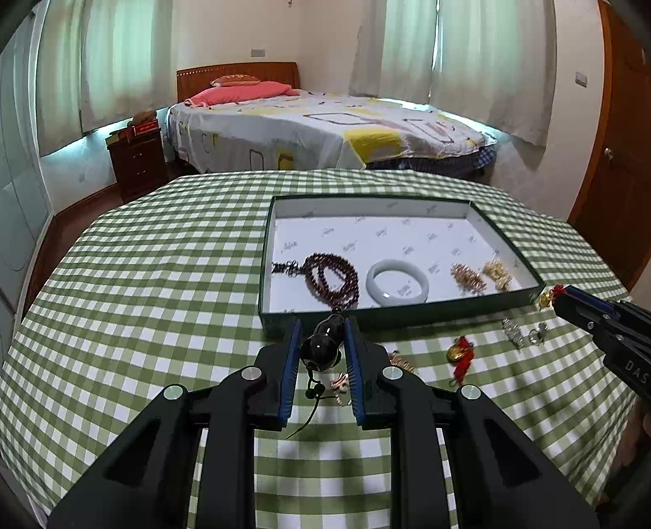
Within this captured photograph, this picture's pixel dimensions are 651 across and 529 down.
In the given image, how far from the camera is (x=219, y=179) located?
549 millimetres

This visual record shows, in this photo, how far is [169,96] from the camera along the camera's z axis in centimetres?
155.4

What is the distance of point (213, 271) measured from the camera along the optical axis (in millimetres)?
281

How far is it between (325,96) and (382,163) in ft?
5.385

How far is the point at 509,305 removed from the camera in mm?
242

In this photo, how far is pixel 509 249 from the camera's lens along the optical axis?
0.302 metres

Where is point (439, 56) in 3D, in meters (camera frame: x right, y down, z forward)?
(0.831, -1.507, 1.259)

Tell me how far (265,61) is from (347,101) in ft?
4.911

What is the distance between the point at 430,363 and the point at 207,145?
1.399 metres

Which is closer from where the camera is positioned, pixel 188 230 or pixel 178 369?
pixel 178 369

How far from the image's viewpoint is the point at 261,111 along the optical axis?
876 mm

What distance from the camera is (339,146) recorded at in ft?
1.901

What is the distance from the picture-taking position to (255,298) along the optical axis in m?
0.254

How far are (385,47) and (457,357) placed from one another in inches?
87.29

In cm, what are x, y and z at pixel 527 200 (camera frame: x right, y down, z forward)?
(141.9, -44.4, 134.1)

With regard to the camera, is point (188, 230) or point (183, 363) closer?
point (183, 363)

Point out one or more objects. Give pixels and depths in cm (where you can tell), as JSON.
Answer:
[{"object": "crystal brooch", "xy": [511, 332], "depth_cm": 22.2}, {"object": "dark gourd pendant", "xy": [323, 347], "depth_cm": 10.9}, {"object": "green tray", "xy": [405, 314], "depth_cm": 21.6}, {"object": "green checked tablecloth", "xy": [156, 284], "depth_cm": 25.6}, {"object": "bed", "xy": [323, 130], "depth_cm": 60.0}, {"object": "pale jade bangle", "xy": [396, 281]}]

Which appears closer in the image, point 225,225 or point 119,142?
point 225,225
